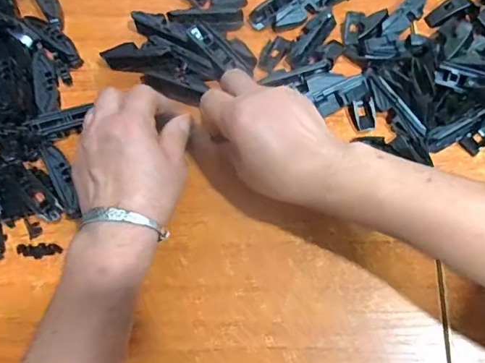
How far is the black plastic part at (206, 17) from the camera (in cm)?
45.6
